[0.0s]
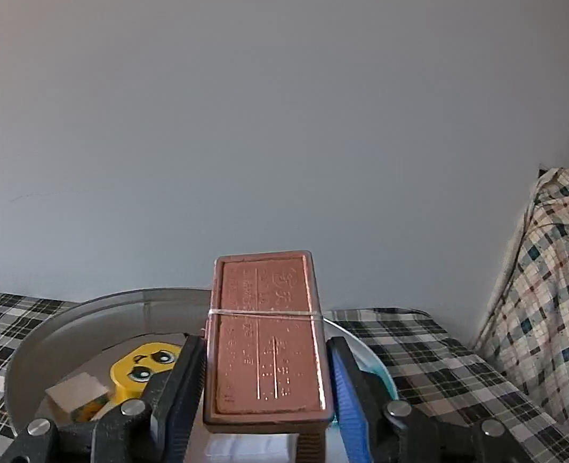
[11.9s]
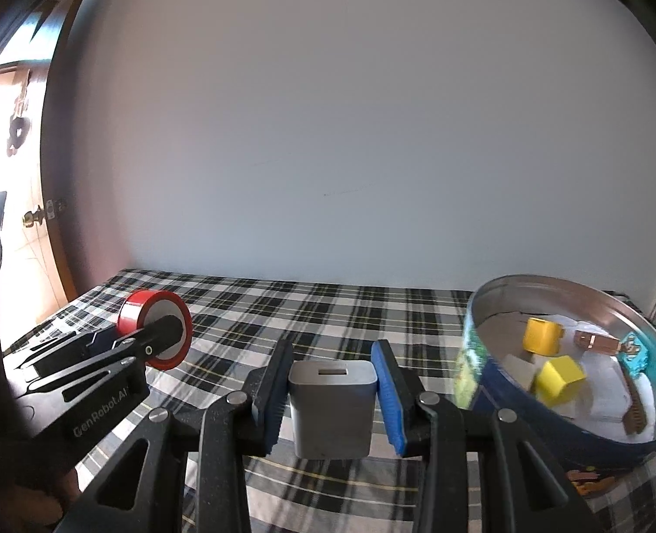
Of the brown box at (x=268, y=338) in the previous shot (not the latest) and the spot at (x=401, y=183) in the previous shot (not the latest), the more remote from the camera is the spot at (x=401, y=183) in the previous shot (not the latest).
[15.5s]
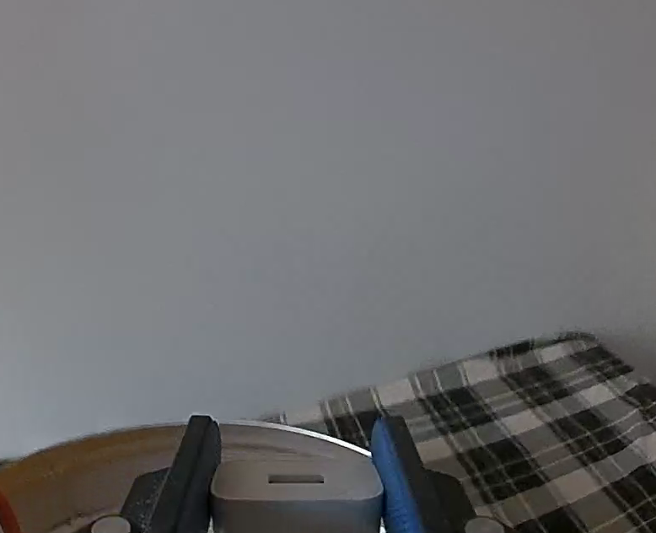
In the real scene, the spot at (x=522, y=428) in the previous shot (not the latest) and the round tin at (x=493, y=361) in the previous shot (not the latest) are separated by 9.5 cm, point to point.
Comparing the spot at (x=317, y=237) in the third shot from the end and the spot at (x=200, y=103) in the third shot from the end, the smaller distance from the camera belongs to the spot at (x=200, y=103) in the third shot from the end.
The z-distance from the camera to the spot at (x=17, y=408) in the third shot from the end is 11.9 cm.
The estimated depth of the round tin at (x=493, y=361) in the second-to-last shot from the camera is 13.5 cm.
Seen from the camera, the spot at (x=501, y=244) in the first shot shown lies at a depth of 51.1 cm.
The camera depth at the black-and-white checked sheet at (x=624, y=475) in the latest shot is 25.4 cm.
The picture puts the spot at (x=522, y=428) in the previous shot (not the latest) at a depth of 5.3 cm.
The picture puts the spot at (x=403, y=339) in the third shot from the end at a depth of 40.2 cm.
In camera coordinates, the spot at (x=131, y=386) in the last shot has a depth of 33.1 cm.
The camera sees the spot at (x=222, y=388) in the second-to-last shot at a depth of 21.3 cm.
